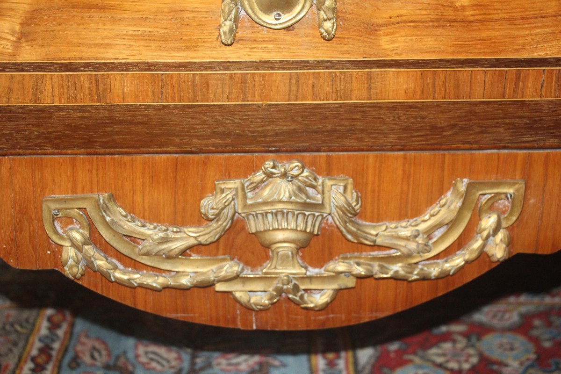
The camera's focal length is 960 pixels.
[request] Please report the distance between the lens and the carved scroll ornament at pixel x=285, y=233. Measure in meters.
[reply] 0.576 meters, roughly.
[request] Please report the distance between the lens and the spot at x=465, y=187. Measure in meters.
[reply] 0.568 meters, roughly.
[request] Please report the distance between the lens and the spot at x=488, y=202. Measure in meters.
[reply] 0.575 meters, roughly.
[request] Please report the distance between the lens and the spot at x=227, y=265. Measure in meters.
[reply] 0.583 meters, roughly.
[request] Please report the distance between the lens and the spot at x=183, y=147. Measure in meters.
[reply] 0.550 meters, roughly.
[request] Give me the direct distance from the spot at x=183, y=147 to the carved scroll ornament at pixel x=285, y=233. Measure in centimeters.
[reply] About 8.2 centimeters.
